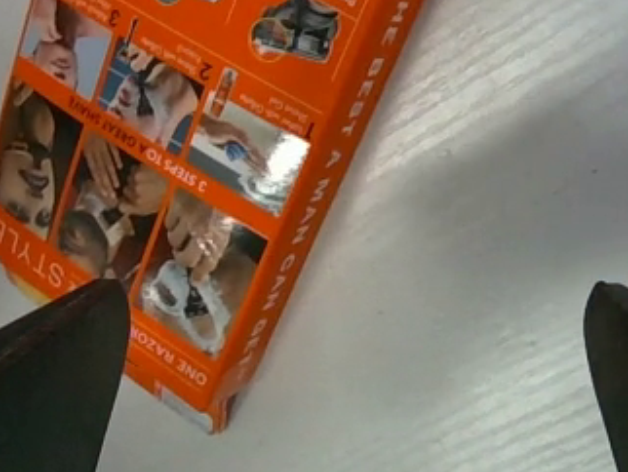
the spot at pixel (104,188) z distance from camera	8.6 inches
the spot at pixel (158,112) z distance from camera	8.1 inches
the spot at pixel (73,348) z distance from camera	4.9 inches
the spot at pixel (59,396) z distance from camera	4.7 inches
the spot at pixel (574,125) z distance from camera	7.1 inches
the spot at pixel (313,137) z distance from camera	7.4 inches
